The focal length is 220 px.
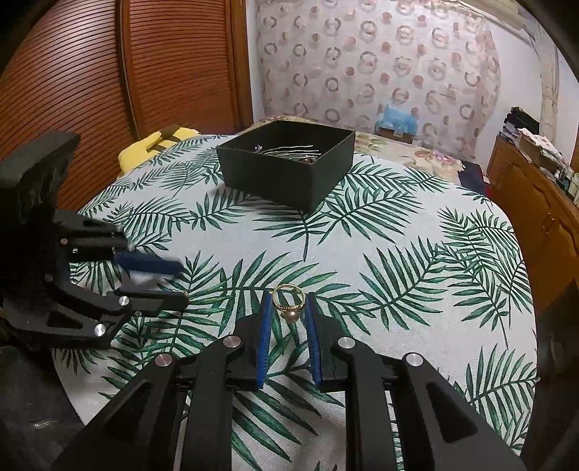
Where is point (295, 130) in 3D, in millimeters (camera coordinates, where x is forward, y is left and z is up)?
(297, -10, 167)

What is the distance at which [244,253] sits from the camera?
194 millimetres

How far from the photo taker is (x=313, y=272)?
0.575 feet

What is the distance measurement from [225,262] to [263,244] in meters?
0.038

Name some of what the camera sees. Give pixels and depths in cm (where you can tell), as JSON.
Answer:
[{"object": "gold ring", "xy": [288, 301]}, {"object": "black box", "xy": [290, 170], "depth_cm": 20.2}]

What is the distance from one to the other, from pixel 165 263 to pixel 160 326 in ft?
0.165

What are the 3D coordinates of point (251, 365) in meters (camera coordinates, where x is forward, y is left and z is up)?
(0.071, 0.013, -0.043)

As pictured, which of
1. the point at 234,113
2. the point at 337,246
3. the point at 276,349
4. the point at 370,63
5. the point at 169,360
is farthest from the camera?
the point at 370,63

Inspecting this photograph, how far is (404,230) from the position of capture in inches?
8.00

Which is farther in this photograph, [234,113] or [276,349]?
[234,113]

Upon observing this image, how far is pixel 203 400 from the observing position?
5.0 centimetres

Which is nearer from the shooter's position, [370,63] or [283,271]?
[283,271]

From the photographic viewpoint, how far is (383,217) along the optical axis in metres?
0.219

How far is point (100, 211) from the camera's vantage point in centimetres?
27.2

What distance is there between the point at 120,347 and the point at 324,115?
2.268 metres

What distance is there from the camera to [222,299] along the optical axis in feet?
0.531

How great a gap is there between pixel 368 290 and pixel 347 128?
2.134 metres

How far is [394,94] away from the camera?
4.834 feet
